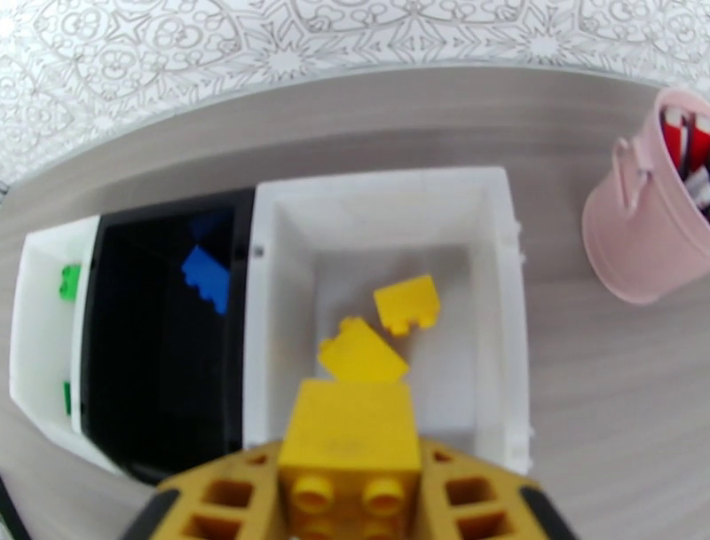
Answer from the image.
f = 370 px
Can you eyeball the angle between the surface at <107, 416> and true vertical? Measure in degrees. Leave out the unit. 1
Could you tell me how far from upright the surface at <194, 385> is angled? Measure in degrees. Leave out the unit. 88
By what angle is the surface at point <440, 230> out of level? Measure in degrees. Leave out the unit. 84
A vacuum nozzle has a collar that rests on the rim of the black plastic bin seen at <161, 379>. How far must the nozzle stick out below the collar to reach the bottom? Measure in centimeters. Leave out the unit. 8
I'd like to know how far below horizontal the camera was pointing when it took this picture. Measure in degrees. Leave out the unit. 71
